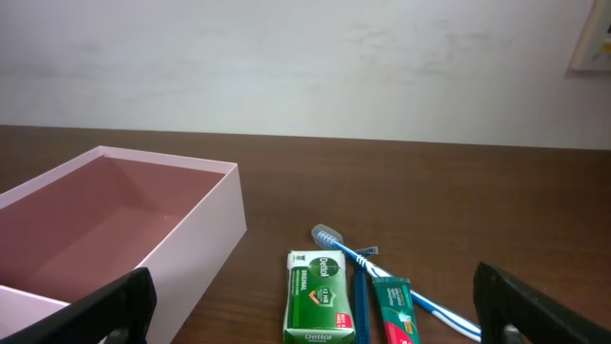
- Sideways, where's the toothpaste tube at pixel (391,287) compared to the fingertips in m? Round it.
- right 0.08 meters
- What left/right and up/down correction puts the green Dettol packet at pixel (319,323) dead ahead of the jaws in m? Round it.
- right 0.01 meters, down 0.13 meters
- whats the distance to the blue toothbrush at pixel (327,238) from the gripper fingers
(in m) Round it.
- 0.24 meters
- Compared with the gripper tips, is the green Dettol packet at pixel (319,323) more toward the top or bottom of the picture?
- bottom
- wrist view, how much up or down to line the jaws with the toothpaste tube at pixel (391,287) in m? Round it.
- down 0.14 meters
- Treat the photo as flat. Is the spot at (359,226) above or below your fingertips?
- above
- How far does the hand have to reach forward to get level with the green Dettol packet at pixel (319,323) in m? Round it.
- 0.09 meters
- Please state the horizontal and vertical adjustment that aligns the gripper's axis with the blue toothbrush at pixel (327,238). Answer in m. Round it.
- right 0.03 meters, down 0.13 meters
